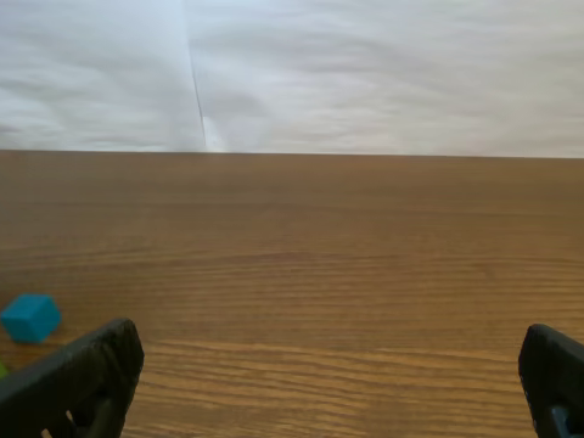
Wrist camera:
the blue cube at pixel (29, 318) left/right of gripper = left
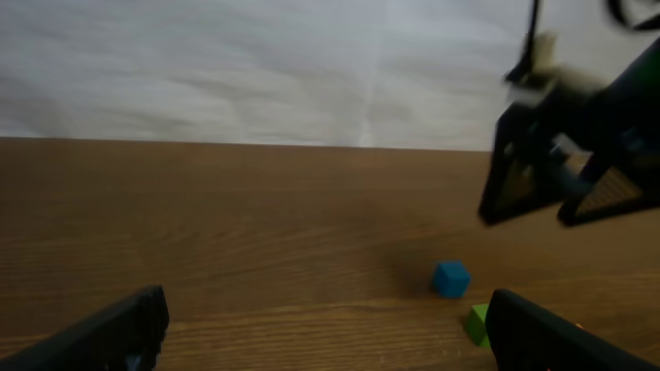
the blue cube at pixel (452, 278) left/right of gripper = right
